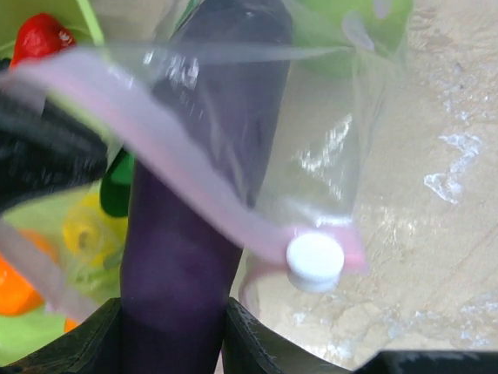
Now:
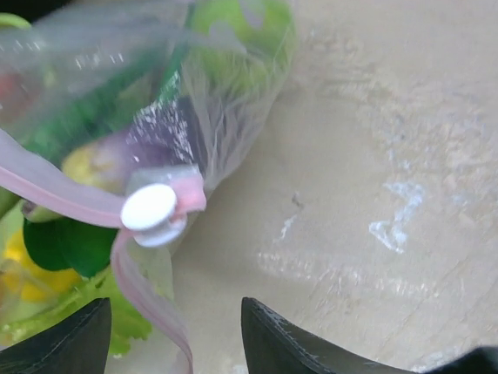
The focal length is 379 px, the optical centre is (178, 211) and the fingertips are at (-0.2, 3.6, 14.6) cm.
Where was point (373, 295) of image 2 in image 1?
[426, 244]
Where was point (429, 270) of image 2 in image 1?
[482, 219]
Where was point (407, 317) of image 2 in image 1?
[459, 264]
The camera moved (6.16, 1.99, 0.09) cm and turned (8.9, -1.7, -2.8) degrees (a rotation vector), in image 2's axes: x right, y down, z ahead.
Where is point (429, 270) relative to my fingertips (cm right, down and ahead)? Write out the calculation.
In image 1: (482, 219)
Lens distortion: small
Corrected for the turn = (482, 219) rotated by (-8.9, 1.7, 2.8) degrees = (505, 295)
Disparity in x = 505 - 429 = 76 px
Pixels from centre = 505 - 178 = 327 px
Depth = (focal length * move right - pixels from centre * move ahead) / disparity = (379 * 6.16 - 327 * 0.09) / 76 = (2334.64 - 29.43) / 76 = 2305.21 / 76 = 30.3 cm
Right of the camera ≈ 20.3 cm
Down from the camera ≈ 4.8 cm
From the fingertips = (right, down, depth) - fingertips = (20.3, 4.8, 30.3) - (-0.2, 3.6, 14.6) = (20.5, 1.2, 15.7) cm
If I closed now, would that point be between the fingertips? no
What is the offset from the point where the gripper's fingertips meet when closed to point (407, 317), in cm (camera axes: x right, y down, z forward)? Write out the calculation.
In image 1: (459, 264)
Lens distortion: small
Corrected for the turn = (459, 264) rotated by (-8.9, 1.7, 2.8) degrees = (484, 343)
Disparity in x = 484 - 407 = 77 px
Pixels from centre = 484 - 178 = 306 px
Depth = (focal length * move right - pixels from centre * move ahead) / disparity = (379 * 6.16 - 306 * 0.09) / 77 = (2334.64 - 27.54) / 77 = 2307.1 / 77 = 30.0 cm
Right of the camera ≈ 18.4 cm
Down from the camera ≈ 8.5 cm
From the fingertips = (right, down, depth) - fingertips = (18.4, 8.5, 30.0) - (-0.2, 3.6, 14.6) = (18.6, 4.9, 15.4) cm
If I closed now, would that point be between the fingertips? no
